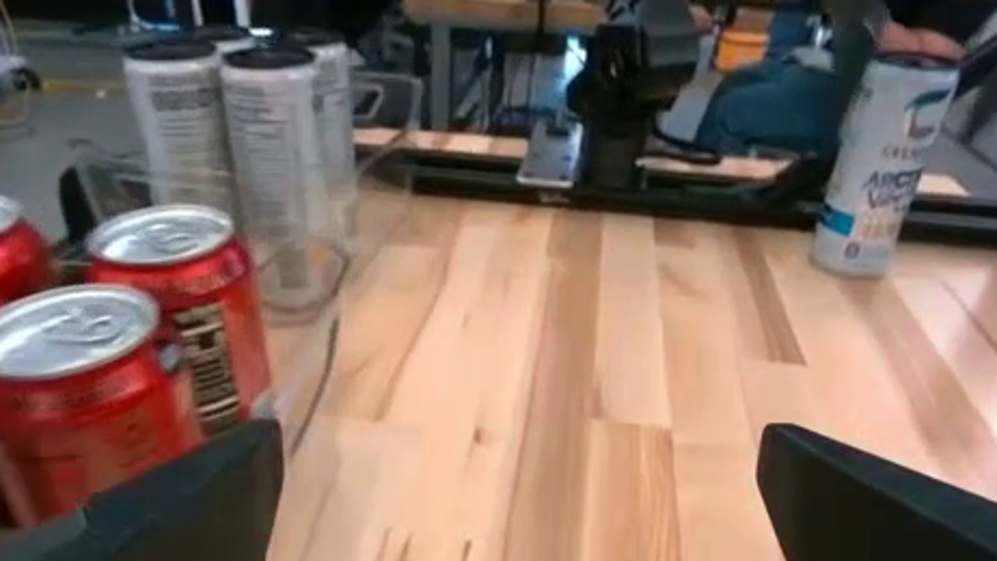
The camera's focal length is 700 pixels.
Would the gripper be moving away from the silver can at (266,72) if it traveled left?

Nope.

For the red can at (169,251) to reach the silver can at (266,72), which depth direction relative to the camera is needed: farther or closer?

Farther.

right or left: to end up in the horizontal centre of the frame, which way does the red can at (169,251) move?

Right.

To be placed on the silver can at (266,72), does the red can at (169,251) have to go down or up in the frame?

Up.

